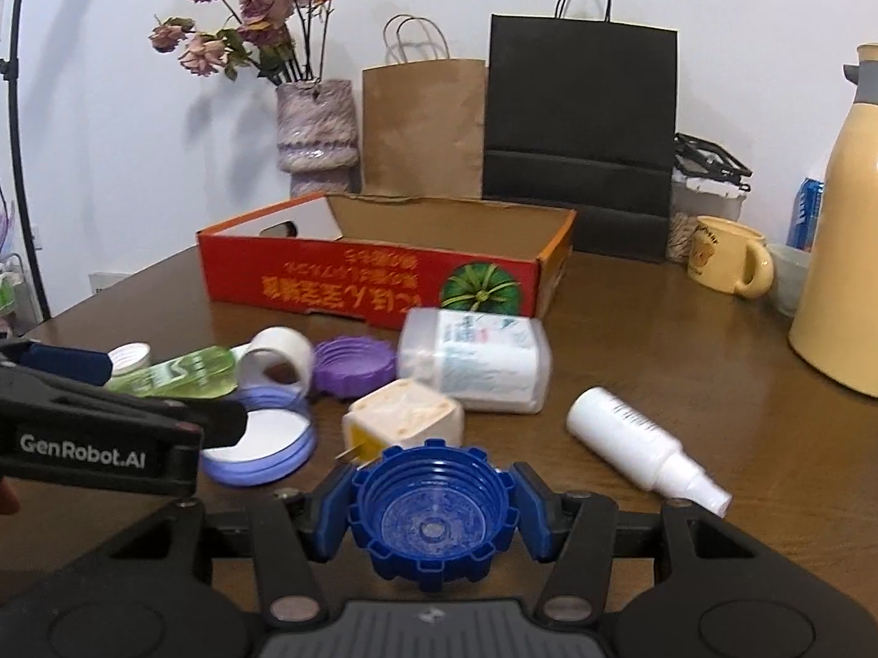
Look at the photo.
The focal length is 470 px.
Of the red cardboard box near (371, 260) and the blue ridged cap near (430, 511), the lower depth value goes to the blue ridged cap.
